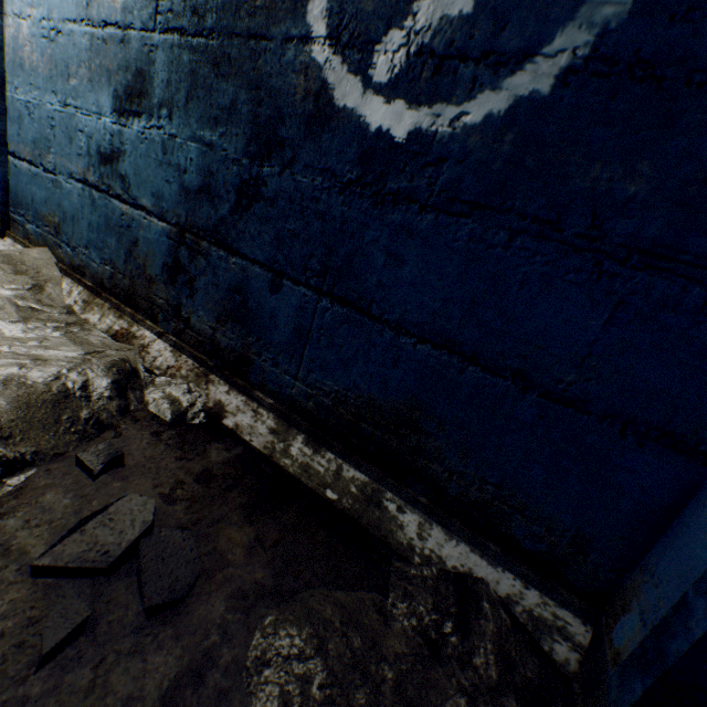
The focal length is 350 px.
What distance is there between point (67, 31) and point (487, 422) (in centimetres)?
236

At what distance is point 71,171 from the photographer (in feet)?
5.68

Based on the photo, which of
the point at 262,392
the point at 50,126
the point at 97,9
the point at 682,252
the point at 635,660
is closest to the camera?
the point at 635,660

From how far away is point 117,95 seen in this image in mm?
1463

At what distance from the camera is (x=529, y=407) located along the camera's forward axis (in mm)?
868

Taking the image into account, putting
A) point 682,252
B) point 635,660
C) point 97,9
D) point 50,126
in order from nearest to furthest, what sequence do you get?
point 635,660, point 682,252, point 97,9, point 50,126

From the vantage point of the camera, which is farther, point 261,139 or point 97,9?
point 97,9

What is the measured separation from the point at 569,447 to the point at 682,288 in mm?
403

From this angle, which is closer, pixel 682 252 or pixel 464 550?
pixel 682 252

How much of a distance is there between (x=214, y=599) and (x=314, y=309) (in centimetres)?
80

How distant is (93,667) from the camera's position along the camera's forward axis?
629 millimetres

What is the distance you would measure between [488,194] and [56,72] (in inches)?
83.3

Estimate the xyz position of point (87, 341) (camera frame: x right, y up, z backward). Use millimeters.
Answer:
(-1137, 50, -1513)

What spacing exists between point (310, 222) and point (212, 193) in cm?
46

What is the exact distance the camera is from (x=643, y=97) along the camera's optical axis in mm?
681

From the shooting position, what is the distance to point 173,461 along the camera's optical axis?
1119 mm

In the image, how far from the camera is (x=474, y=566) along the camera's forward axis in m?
0.96

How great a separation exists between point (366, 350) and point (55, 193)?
1944 millimetres

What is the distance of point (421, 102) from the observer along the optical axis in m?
0.88

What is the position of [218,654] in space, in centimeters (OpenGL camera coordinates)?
(-27, -60, -70)

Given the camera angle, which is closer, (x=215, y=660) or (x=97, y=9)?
(x=215, y=660)

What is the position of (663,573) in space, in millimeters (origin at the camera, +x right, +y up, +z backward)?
(624, -444, -711)

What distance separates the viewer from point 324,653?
70 centimetres
